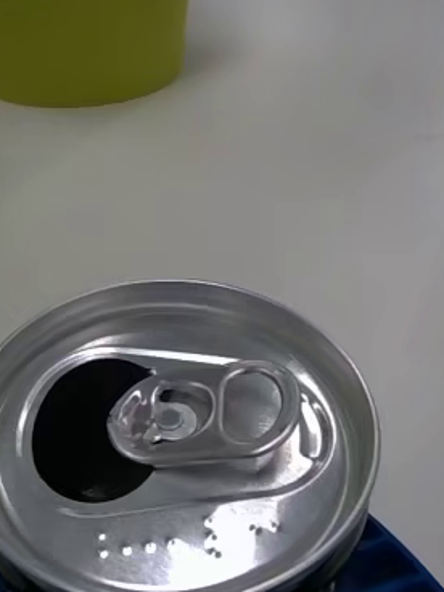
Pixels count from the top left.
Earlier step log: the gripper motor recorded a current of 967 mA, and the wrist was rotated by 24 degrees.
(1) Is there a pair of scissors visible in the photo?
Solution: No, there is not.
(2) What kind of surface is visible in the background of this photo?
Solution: The background shows a plain, pale grey or white surface.
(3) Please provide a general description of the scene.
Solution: The photo looks down on the silver top of an opened drink can with its pull tab still attached and a row of raised dots on the lid. Part of a yellow-green object with a rounded base is visible at the upper left, on a plain pale surface. Something dark blue appears at the lower right, beside the can.
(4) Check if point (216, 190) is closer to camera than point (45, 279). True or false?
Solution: false
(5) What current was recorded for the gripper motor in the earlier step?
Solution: 967 mA
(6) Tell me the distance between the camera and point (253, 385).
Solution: around 86 mm
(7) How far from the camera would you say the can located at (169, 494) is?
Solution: around 74 mm
